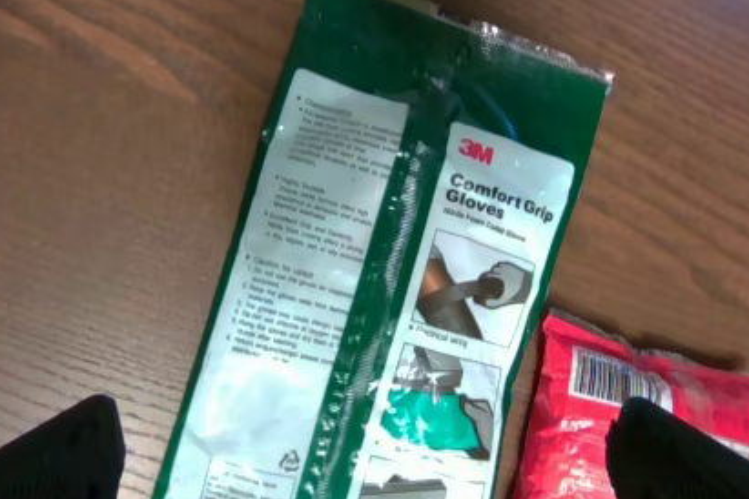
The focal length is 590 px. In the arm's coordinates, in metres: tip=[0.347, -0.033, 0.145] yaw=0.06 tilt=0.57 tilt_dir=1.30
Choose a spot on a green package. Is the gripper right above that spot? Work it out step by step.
Green package: pixel (427, 135)
Where the gripper would land: (285, 334)
Offset right in the picture ≈ 0.057 m
Offset up in the picture ≈ 0.082 m
Picture right, in the arm's axes = (cos(yaw), sin(yaw)) = (cos(0.06), sin(0.06)) = (0.998, 0.060)
Picture up, in the arm's axes = (-sin(yaw), cos(yaw)) = (-0.060, 0.998)
Move = offset right × picture right + offset up × picture up = 0.057 × (0.998, 0.060) + 0.082 × (-0.060, 0.998) = (0.052, 0.085) m
New position = tip + move = (0.347, -0.033) + (0.052, 0.085) = (0.399, 0.052) m
Distance to move = √(0.052² + 0.085²) = 0.100 m
Lined up (within 0.02 m)? 0.100 ≥ 0.02, so no
